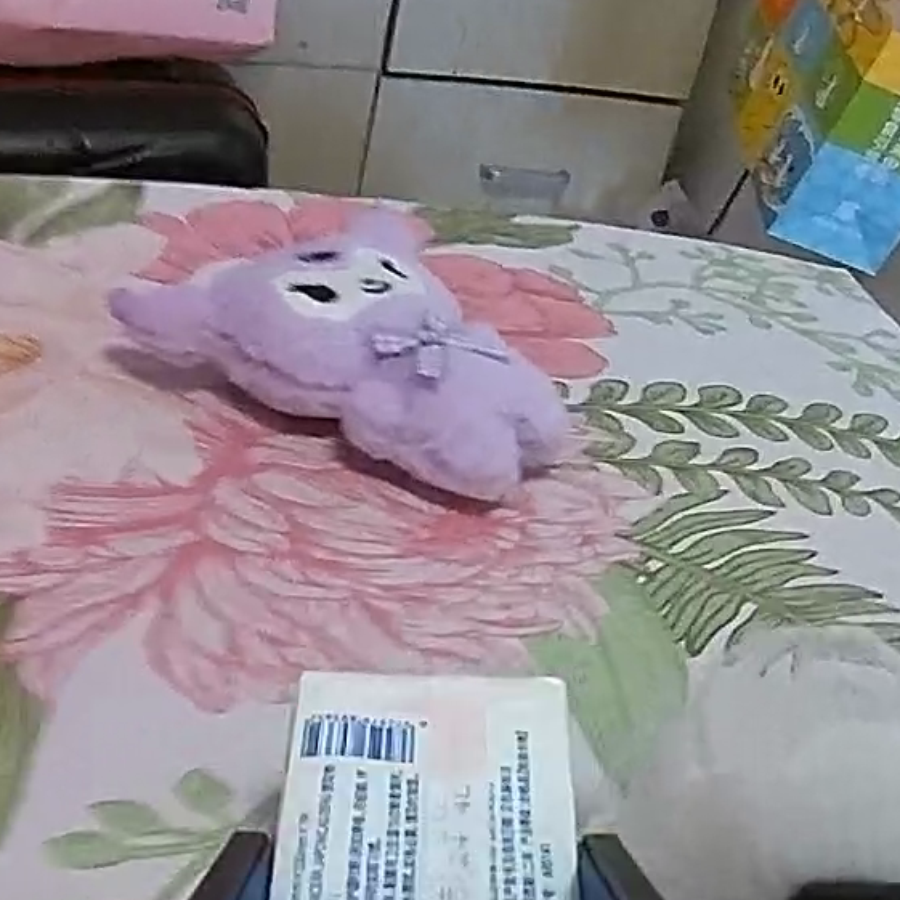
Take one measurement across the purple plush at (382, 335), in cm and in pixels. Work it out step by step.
Actual size: about 10.5 cm
Endpoints: (225, 262), (568, 423)
Apparent size = sqrt((568 - 225)^2 + (423 - 262)^2) = 379 px
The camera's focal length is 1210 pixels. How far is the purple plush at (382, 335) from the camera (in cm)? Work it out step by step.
Distance from the camera = focal length * actual size / apparent size = 1210 * 10.5 / 379 = 33.5 cm
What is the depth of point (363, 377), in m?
0.312
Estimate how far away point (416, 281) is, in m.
0.334
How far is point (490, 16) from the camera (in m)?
1.060
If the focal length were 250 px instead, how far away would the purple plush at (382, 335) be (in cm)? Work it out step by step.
Distance from the camera = focal length * actual size / apparent size = 250 * 10.5 / 379 = 6.9 cm
